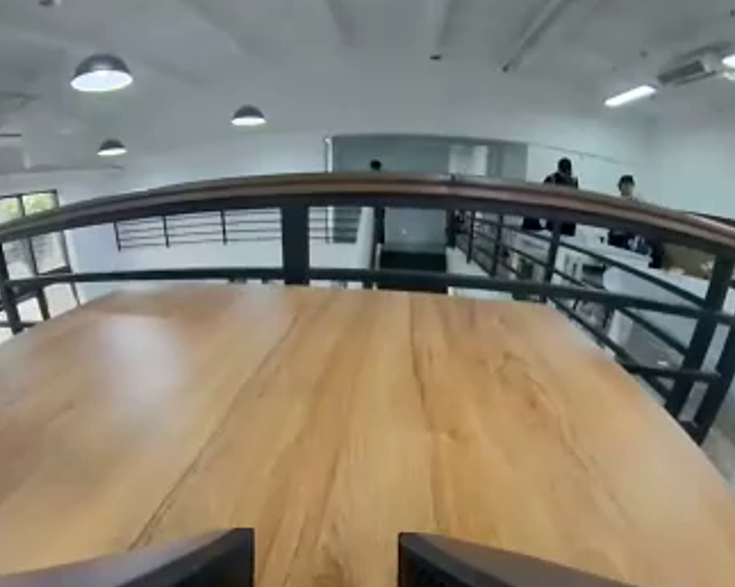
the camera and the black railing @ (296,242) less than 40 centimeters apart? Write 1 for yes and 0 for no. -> 0
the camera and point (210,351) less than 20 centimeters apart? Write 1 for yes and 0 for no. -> 0
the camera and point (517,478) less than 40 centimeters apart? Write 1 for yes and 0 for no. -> 1
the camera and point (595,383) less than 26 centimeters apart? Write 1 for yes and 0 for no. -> 0
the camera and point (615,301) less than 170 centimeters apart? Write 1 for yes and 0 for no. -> 1
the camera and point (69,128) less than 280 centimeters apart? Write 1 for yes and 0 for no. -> 0
